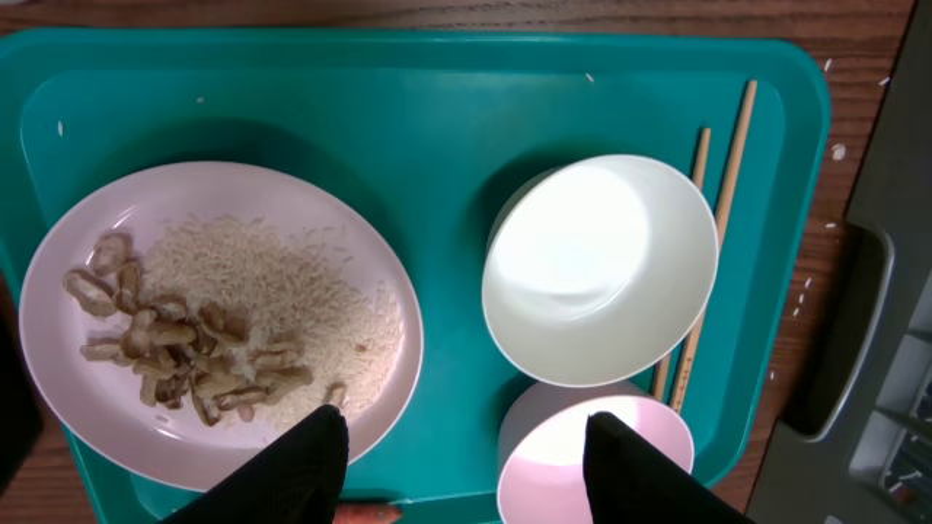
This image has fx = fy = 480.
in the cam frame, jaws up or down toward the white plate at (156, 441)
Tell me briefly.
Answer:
Should be down.
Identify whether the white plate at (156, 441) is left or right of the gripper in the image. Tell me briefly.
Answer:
My answer: left.
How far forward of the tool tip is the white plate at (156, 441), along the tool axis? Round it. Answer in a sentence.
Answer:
The white plate at (156, 441) is 12 cm ahead.
